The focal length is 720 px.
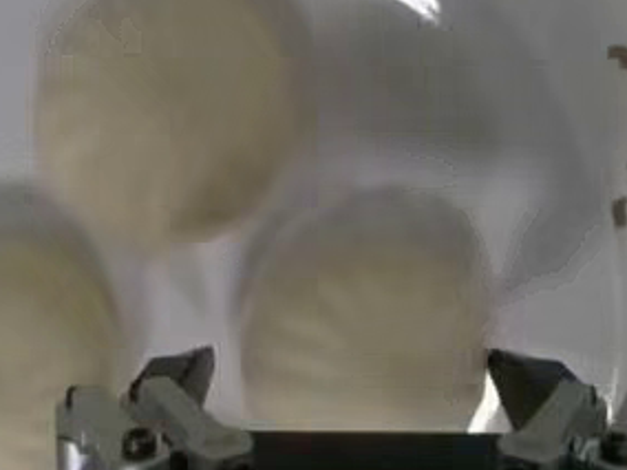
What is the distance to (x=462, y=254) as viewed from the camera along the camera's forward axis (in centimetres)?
24.2

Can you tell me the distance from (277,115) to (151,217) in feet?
0.170

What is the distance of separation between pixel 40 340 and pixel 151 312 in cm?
3.8

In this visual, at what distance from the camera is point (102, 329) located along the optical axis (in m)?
0.238

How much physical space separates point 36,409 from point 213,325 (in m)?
0.062

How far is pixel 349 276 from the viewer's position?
9.67 inches

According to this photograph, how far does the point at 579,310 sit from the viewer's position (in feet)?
0.812

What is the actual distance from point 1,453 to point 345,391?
10.8 centimetres

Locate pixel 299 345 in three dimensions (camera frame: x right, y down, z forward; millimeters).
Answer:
(-5, 37, 245)

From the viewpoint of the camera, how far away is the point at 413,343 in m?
0.244

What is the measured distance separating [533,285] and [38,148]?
17.1cm

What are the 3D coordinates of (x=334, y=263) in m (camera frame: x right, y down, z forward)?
(0.007, 0.009, 0.248)

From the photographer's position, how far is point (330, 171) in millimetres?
245

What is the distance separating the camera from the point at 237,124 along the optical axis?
0.754 feet

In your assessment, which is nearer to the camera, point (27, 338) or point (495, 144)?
point (27, 338)

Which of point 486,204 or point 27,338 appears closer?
point 27,338

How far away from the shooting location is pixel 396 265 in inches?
9.72

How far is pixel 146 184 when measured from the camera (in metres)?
0.229

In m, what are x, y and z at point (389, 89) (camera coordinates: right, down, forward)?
(0.025, -0.049, 0.238)

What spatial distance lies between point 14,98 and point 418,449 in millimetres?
165

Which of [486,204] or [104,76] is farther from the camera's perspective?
[486,204]
